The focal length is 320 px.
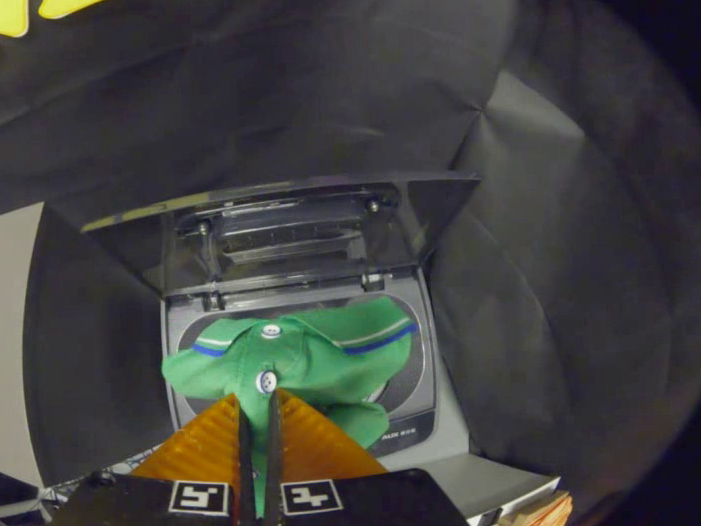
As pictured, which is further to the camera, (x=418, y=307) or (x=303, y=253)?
(x=418, y=307)

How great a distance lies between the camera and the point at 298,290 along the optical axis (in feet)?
1.429

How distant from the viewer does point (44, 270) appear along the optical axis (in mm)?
194

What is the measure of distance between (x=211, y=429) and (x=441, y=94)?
0.723m

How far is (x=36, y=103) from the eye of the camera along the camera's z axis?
0.270 m

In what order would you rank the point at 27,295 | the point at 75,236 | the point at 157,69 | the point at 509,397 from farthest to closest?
the point at 509,397 → the point at 157,69 → the point at 75,236 → the point at 27,295

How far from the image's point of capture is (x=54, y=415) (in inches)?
5.99

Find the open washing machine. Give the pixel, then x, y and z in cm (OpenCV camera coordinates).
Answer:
(430, 373), at (12.5, 17.8, 43.4)

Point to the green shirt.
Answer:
(304, 358)

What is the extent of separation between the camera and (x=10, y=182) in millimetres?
394

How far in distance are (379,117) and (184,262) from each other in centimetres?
56.7

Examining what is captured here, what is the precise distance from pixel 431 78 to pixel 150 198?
79.2cm

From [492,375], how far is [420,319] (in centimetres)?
65.0

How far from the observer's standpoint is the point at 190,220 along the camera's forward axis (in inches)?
9.50

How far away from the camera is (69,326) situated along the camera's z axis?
219mm

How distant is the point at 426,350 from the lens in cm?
43.9

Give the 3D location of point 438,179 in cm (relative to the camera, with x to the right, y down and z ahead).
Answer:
(8.3, -8.4, 27.6)

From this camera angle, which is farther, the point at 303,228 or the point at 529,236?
the point at 529,236

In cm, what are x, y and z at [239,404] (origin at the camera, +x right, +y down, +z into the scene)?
(-4.6, 7.4, 12.6)
